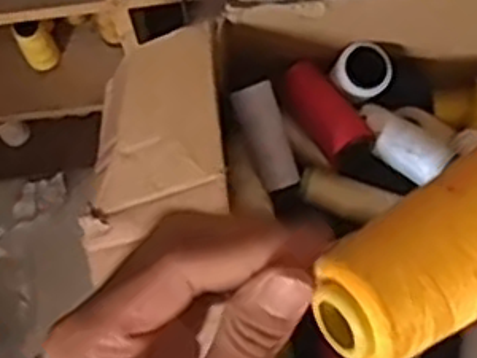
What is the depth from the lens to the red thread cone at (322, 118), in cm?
85.9
